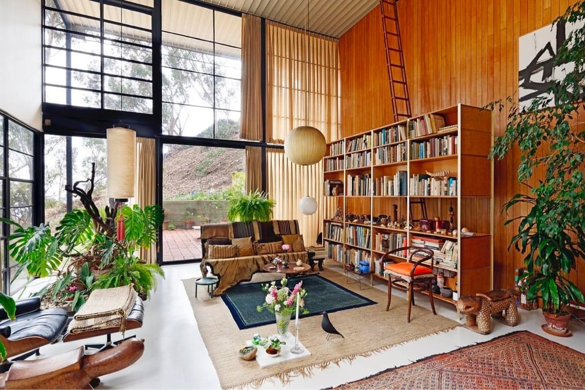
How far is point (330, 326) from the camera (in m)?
2.658
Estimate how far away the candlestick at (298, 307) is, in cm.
252.7
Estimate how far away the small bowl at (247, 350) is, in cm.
243.4
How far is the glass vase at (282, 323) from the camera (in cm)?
264.3
